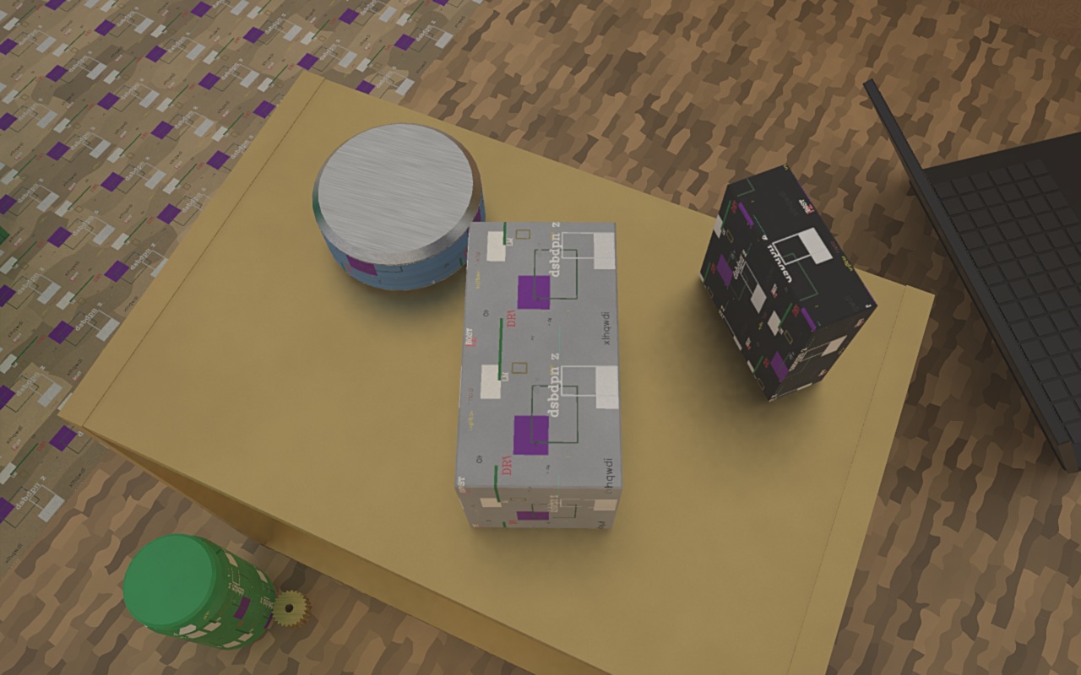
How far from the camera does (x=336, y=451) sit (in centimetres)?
40.8

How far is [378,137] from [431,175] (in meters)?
0.037

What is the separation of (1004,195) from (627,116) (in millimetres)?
362

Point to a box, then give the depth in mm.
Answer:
(540, 377), 346 mm

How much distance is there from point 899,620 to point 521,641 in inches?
11.42

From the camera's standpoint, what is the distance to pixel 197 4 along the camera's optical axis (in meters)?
2.106

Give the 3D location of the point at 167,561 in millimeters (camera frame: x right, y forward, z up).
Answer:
(-241, 559, -145)

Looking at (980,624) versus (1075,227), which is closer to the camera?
(980,624)

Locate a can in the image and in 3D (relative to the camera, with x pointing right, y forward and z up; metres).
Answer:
(399,205), at (-0.070, 0.424, 0.065)

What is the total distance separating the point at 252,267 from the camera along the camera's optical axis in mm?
451

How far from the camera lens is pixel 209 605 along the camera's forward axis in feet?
1.821

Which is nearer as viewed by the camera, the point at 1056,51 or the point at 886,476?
the point at 886,476

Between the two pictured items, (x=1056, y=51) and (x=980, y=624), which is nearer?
(x=980, y=624)

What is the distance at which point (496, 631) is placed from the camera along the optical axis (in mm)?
648

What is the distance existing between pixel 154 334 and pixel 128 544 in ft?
1.107

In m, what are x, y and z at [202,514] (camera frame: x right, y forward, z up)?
(-0.276, 0.704, -0.144)

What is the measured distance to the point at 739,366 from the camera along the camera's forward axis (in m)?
0.423

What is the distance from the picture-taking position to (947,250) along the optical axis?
0.792 m

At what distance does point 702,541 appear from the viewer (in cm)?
38.8
